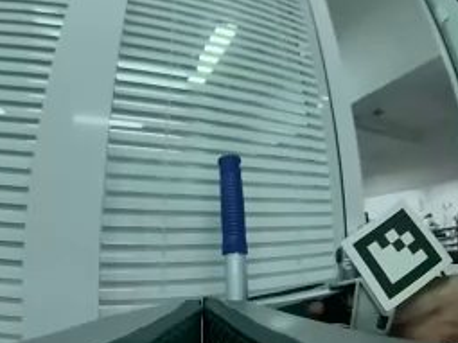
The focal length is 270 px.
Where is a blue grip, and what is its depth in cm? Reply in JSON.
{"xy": [234, 243], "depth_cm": 30.7}
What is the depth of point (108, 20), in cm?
39.9
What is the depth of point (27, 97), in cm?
34.0
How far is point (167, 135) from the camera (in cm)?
39.5
